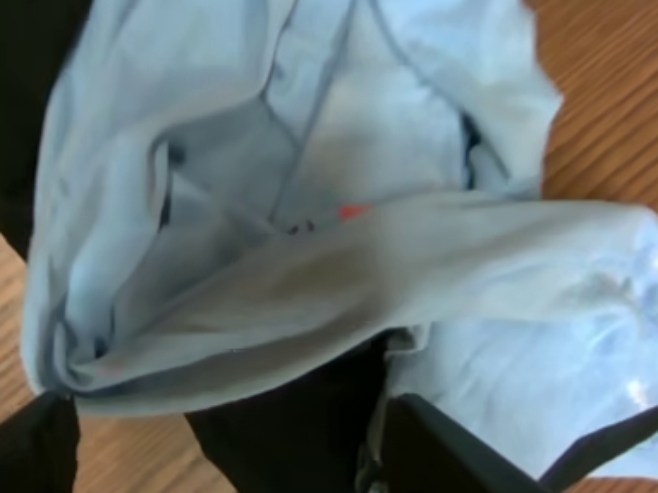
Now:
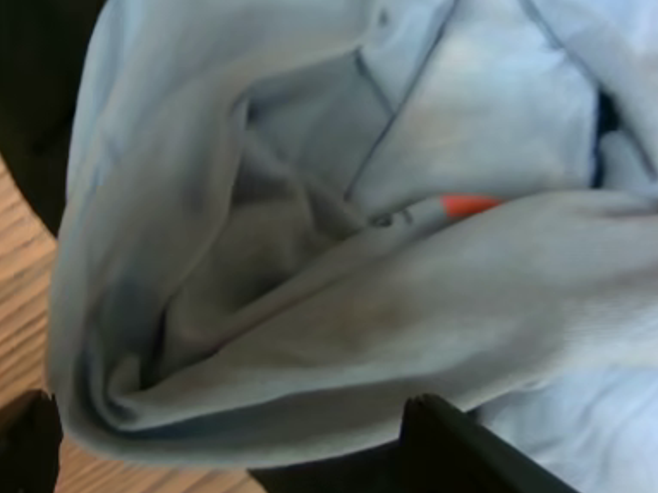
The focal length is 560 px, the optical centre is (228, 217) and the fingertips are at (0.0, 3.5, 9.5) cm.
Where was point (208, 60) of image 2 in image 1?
[137, 114]
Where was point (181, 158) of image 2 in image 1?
[116, 187]
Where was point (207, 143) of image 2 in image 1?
[136, 174]
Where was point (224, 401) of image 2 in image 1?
[157, 364]
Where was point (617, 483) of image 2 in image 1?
[501, 428]
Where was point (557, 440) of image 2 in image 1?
[443, 393]
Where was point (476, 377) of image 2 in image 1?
[344, 329]
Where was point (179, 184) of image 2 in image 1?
[116, 207]
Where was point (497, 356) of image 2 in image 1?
[359, 313]
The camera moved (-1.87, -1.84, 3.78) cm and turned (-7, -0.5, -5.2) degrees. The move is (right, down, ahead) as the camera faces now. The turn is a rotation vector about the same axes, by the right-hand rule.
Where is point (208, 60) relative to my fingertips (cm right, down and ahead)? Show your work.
In image 1: (137, 114)
Lens distortion: small
Corrected for the turn = (137, 114) rotated by (7, 0.5, 5.2) degrees = (152, 34)
Shift in x = 152 - 208 = -56 px
Pixels from centre = 152 - 228 = -76 px
Depth = (focal length * move right - pixels from centre * move ahead) / shift = (560 * (-1.87) - (-76) * 3.78) / (-56) = (-1047.2 - (-287.28)) / (-56) = -759.92 / (-56) = 13.6 cm
Right of the camera = (x - centre x) * depth / focal length = (208 - 228) * 13.6 / 560 = -0.5 cm
Down from the camera = (y - centre y) * depth / focal length = (60 - 217) * 13.6 / 560 = -3.8 cm
Offset = (right, down, depth) - fingertips = (-0.5, -3.8, 13.6) - (0.0, 3.5, 9.5) = (-0.5, -7.3, 4.1) cm
Between the fingers? no
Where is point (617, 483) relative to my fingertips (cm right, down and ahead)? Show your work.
In image 1: (501, 428)
Lens distortion: small
Corrected for the turn = (501, 428) rotated by (7, 0.5, 5.2) degrees = (480, 377)
Shift in x = 480 - 617 = -137 px
Pixels from centre = 480 - 228 = 252 px
Depth = (focal length * move right - pixels from centre * move ahead) / shift = (560 * (-1.87) - 252 * 3.78) / (-137) = (-1047.2 - 952.56) / (-137) = -1999.76 / (-137) = 14.6 cm
Right of the camera ≈ 10.3 cm
Down from the camera ≈ 7.0 cm
Offset = (right, down, depth) - fingertips = (10.3, 7.0, 14.6) - (0.0, 3.5, 9.5) = (10.3, 3.5, 5.1) cm
Between the fingers? no
